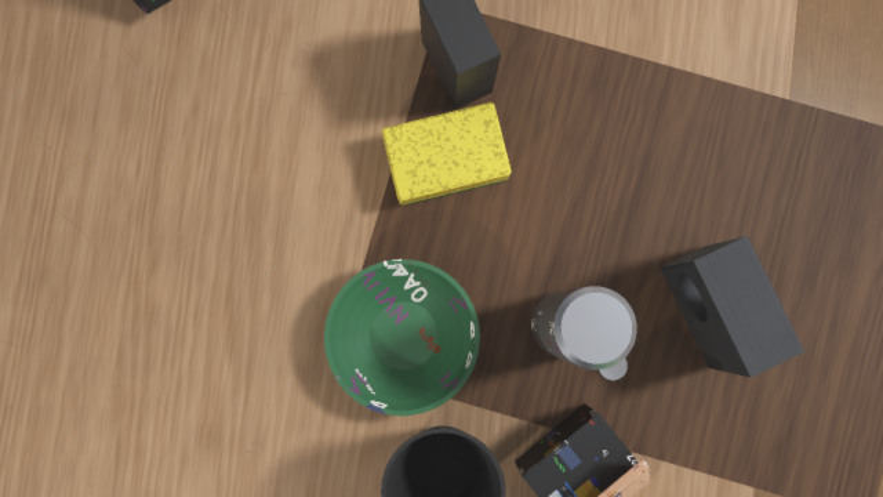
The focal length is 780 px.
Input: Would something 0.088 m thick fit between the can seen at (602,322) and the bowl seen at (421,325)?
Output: No.
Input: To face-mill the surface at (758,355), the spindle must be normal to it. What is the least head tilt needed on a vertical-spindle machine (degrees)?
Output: 0 deg.
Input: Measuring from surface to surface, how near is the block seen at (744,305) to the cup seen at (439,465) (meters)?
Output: 0.183 m.
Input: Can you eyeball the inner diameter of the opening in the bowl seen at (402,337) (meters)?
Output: 0.111 m.
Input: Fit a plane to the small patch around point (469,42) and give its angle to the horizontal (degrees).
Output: 0 deg.
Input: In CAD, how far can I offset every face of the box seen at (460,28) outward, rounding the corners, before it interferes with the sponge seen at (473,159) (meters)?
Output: 0.008 m.
